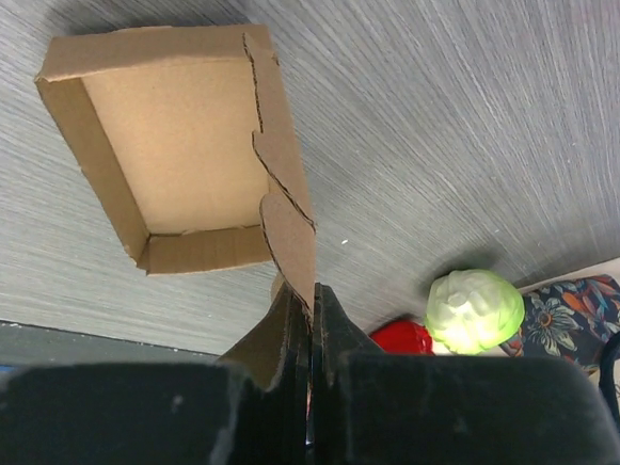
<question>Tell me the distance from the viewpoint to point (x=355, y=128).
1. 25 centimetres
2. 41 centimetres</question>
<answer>1.</answer>
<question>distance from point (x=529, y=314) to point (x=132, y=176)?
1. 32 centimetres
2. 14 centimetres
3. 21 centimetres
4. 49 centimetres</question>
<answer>4.</answer>
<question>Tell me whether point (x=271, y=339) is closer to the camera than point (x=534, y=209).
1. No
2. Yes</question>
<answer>2.</answer>
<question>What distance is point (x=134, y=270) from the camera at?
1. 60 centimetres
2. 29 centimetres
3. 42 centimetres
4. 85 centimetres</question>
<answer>2.</answer>
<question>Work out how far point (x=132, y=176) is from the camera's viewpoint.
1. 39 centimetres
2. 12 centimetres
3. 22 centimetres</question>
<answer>3.</answer>
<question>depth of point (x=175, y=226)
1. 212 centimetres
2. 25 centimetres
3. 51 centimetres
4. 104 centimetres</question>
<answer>2.</answer>
